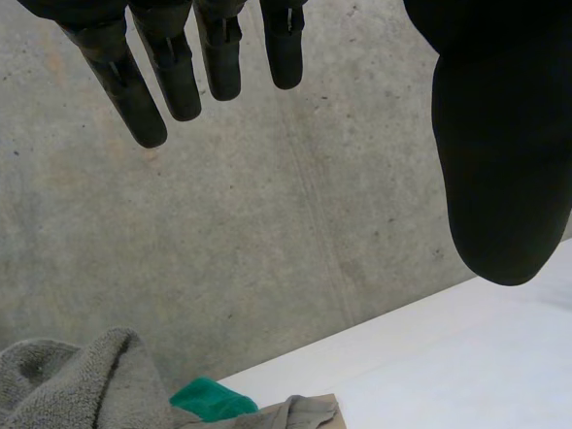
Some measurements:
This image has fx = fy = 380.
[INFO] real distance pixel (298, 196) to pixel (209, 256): 8 inches.
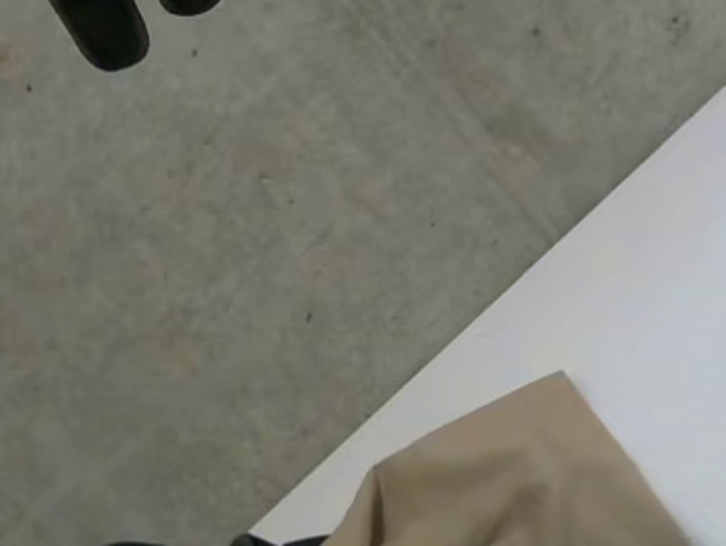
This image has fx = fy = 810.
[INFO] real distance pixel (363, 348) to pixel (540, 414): 10 inches.
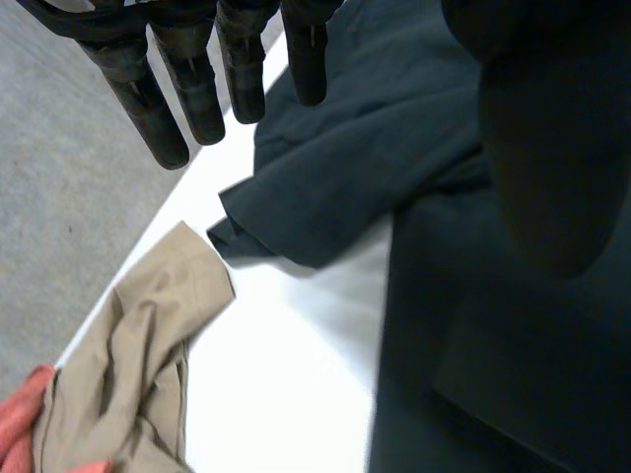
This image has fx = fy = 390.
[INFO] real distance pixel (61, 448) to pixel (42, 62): 22 inches.
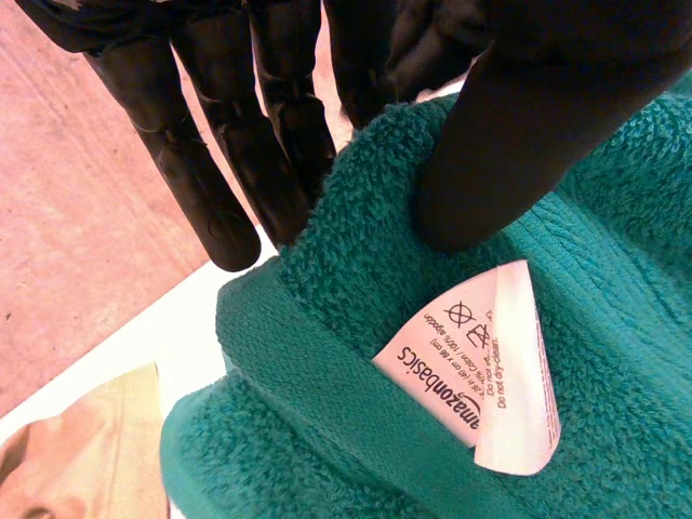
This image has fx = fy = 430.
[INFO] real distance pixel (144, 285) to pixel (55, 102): 10 inches.
